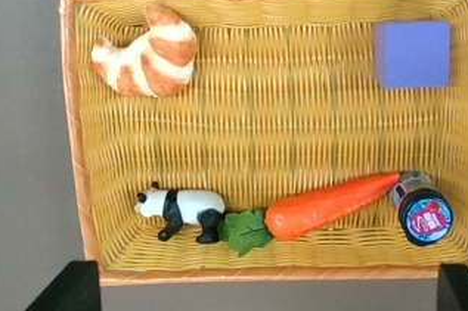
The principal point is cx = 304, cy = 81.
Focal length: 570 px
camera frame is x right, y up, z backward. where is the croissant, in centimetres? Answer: (-14.1, 1.4, -53.8)
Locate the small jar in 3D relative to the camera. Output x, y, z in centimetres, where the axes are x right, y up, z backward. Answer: (11.0, -12.2, -52.0)
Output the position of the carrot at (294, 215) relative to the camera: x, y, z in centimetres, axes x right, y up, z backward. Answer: (-1.0, -13.4, -57.0)
